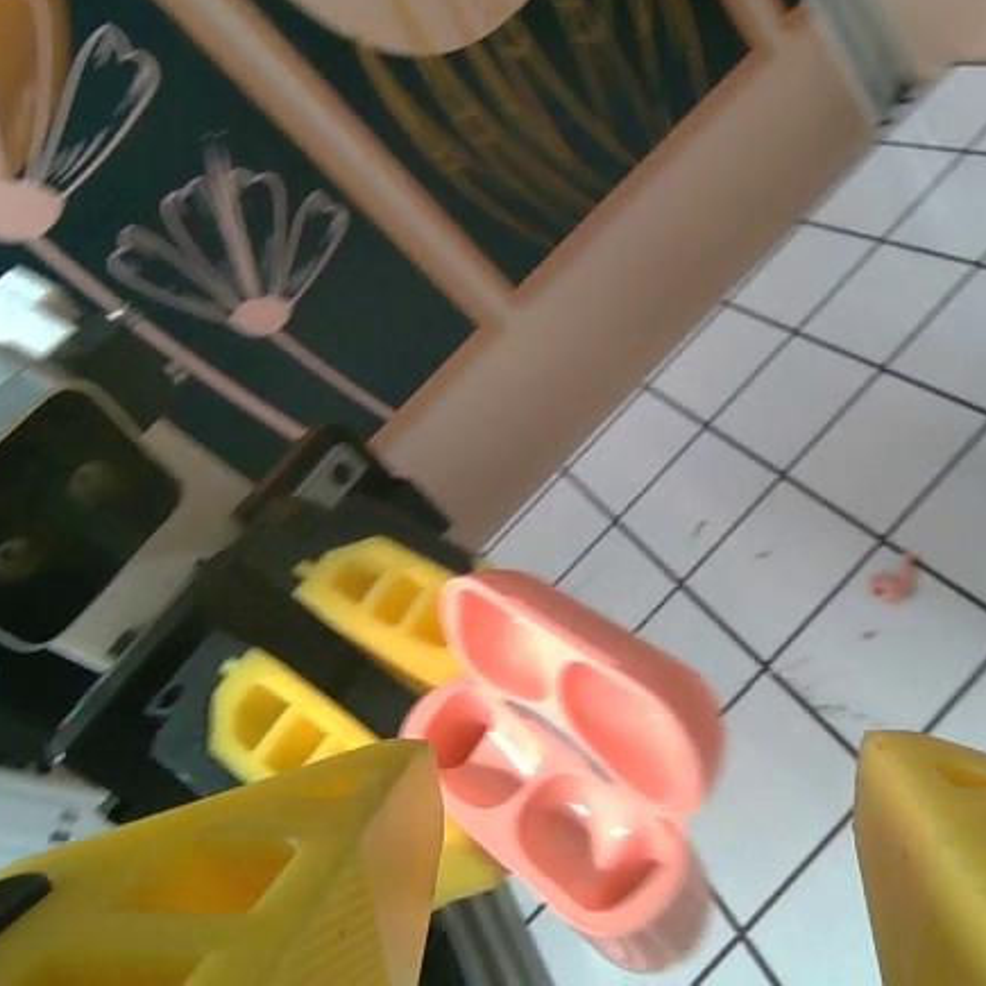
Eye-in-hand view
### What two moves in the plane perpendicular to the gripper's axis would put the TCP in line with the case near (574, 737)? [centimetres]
1.0 centimetres to the left / 3.0 centimetres down.

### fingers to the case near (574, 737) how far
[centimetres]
Approx. 4.9 centimetres.

